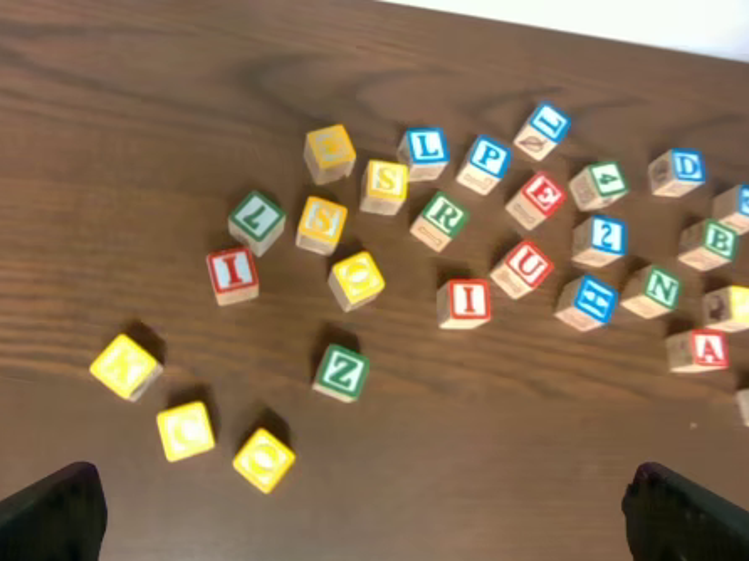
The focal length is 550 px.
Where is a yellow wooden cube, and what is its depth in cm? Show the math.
Location: (733, 309)
Endpoints: (734, 286), (734, 331)
Apparent span = 331 − 286 = 45 px
Real span ≈ 3.8 cm
Depth = focal length × real span / apparent span = 550 × 3.8 / 45 = 46.4 cm
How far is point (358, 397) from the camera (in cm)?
39.9
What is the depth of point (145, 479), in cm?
36.0
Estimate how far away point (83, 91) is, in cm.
42.0
